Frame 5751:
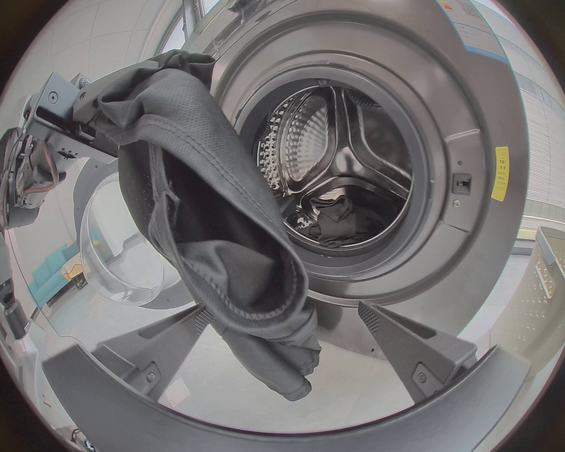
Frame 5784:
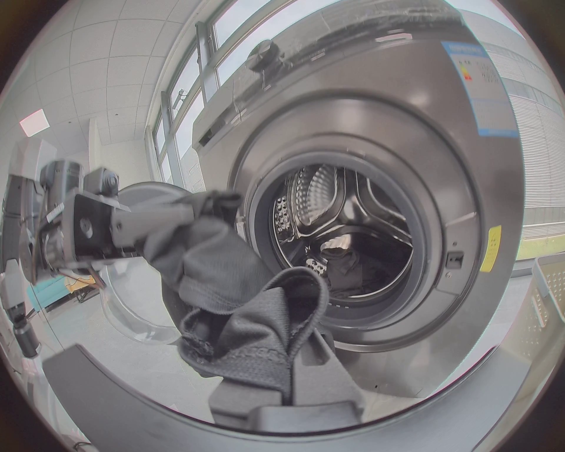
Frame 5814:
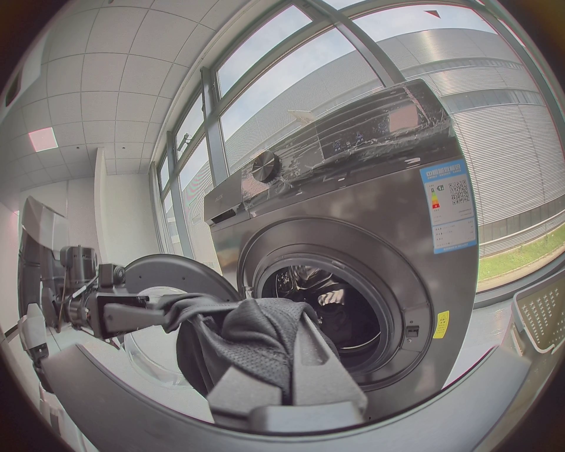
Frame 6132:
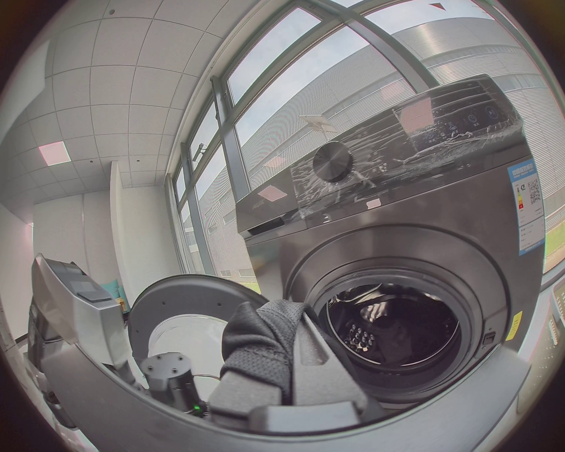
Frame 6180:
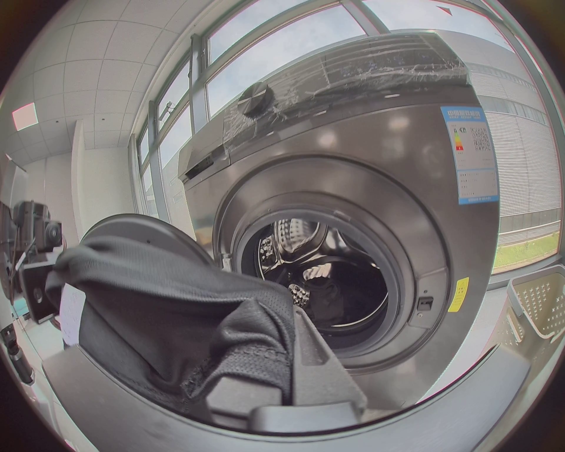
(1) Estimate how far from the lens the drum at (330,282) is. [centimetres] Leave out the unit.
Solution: 38.1
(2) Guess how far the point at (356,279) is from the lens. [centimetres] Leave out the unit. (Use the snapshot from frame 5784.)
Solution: 31.4
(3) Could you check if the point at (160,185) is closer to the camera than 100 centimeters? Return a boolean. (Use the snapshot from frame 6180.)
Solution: false
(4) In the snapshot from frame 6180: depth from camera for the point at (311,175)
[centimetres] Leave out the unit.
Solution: 19.3
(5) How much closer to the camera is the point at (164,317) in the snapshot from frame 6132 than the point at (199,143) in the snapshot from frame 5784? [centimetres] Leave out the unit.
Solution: 7.6
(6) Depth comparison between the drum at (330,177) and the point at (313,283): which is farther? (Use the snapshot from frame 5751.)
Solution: drum at (330,177)
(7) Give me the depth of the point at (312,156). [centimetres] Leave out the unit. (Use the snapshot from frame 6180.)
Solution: 18.3
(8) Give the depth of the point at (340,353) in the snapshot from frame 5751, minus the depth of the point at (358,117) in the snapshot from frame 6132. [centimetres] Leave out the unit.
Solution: -34.6
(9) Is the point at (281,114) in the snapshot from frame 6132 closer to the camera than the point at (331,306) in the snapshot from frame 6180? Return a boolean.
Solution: false
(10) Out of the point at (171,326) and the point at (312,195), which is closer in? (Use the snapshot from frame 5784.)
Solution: point at (171,326)
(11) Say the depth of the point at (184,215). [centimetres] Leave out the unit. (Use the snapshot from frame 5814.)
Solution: 235.8
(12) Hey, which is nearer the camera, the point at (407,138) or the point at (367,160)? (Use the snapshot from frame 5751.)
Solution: point at (407,138)
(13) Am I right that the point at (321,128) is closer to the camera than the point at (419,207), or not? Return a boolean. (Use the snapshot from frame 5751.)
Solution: false
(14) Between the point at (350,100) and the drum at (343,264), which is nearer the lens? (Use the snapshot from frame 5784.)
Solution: point at (350,100)
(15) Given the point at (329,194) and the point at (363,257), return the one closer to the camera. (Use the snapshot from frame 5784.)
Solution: point at (363,257)
